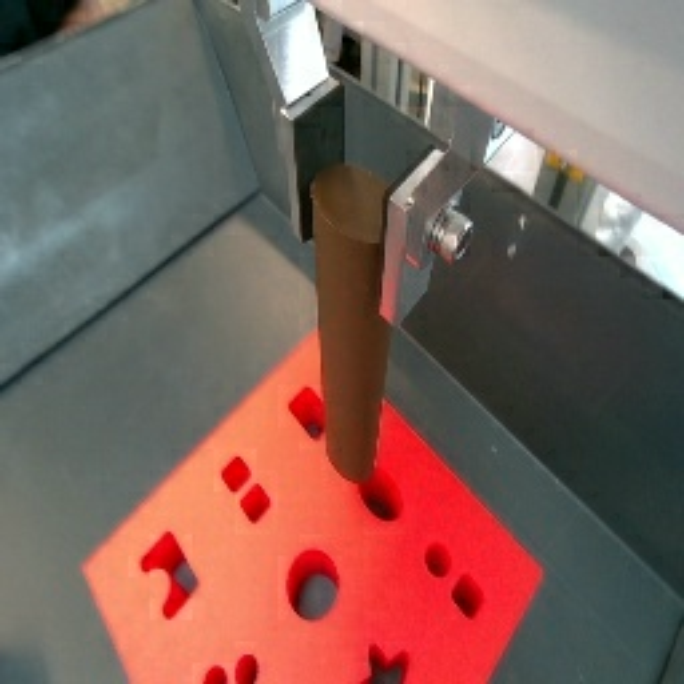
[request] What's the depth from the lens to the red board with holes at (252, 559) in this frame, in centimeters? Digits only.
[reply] 29.4
